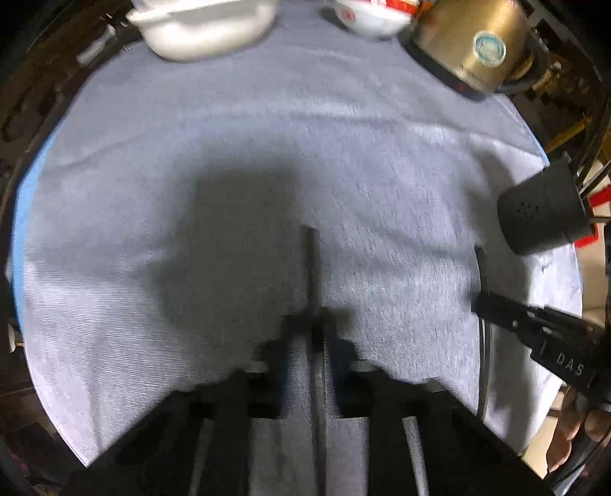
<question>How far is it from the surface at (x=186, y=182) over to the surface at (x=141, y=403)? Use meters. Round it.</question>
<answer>Roughly 0.15 meters in a straight line.</answer>
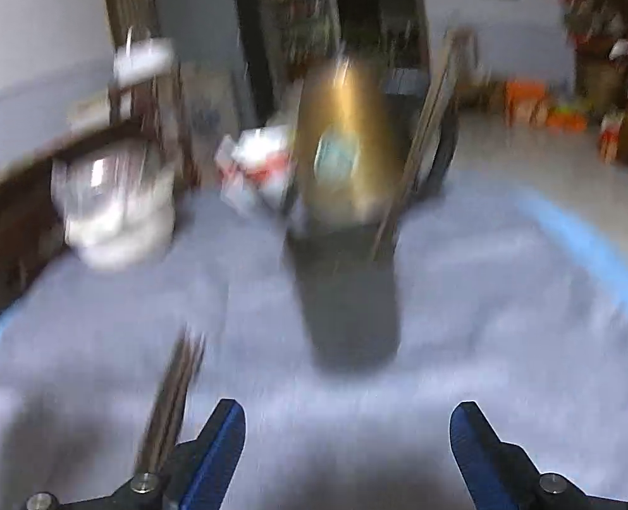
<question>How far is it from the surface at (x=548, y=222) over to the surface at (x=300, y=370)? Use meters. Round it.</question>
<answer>Roughly 0.37 meters in a straight line.</answer>
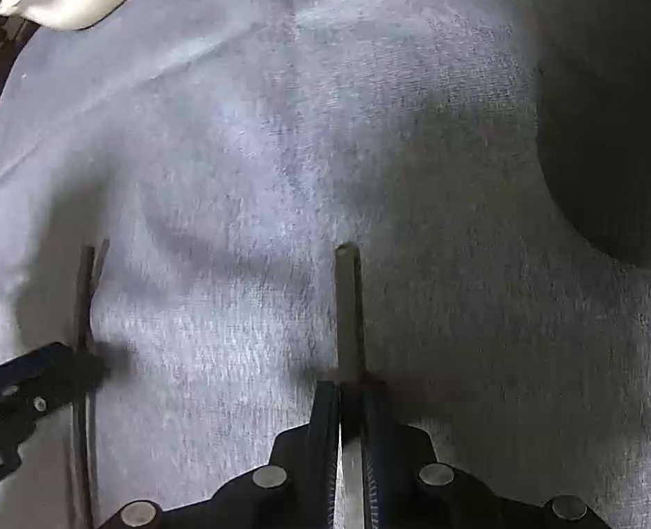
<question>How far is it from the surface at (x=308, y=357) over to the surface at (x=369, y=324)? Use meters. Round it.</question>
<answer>Roughly 0.02 meters in a straight line.</answer>
